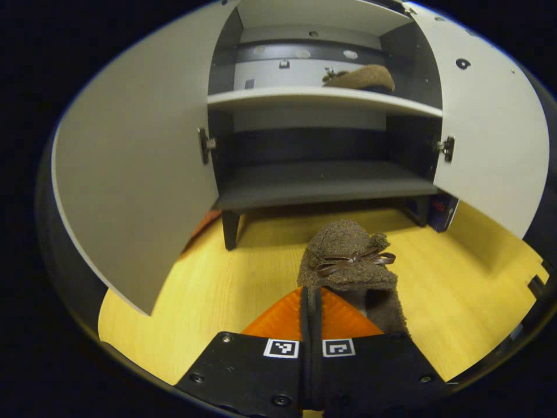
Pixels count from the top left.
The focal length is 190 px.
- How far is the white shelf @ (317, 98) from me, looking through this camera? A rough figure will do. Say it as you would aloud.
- Twenty-six centimetres.
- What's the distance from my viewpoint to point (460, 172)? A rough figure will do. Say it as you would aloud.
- Twenty-one centimetres.
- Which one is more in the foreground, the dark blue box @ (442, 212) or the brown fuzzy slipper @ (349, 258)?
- The brown fuzzy slipper.
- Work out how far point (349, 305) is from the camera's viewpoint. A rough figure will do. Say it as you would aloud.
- Ten centimetres.
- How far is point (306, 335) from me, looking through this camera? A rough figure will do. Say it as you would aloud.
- Seven centimetres.
